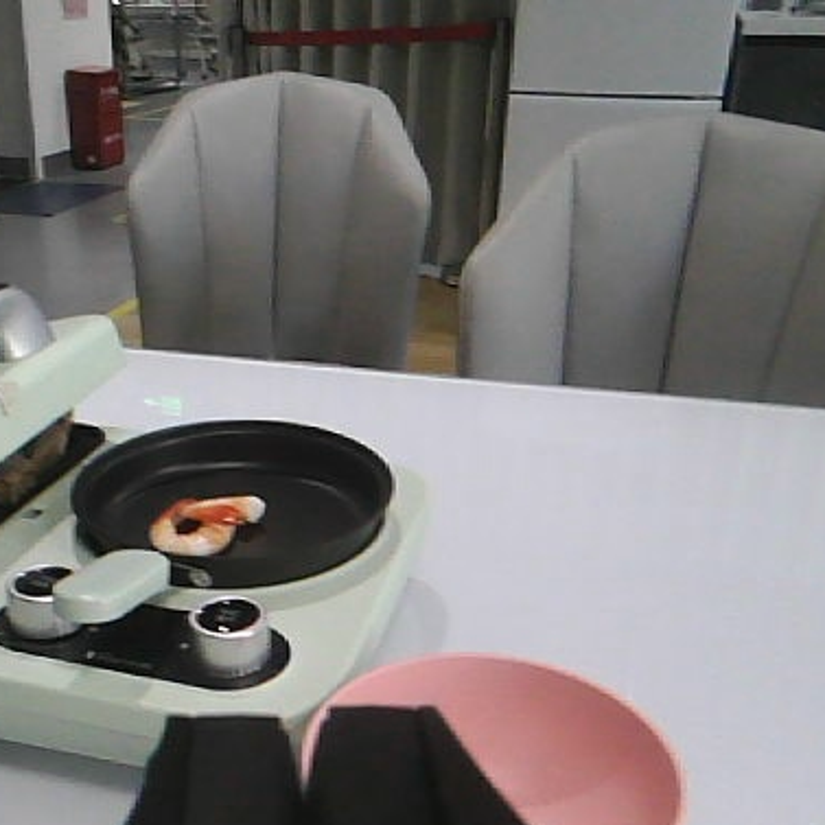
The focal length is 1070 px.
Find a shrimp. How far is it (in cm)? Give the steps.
Pixel: (193, 526)
Endpoints: (151, 528), (243, 524)
Span in pixels = √((243 - 151)² + (528 - 524)²) = 92 px
True span ≈ 4.7 cm
Distance = focal length · true span / span in pixels = 1070 · 4.7 / 92 = 54.7 cm
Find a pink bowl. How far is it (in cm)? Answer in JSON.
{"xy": [594, 777], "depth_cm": 40.8}
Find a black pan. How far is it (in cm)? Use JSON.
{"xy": [320, 482], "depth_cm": 59.7}
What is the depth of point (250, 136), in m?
1.770
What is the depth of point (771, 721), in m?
0.503
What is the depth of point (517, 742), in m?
0.421
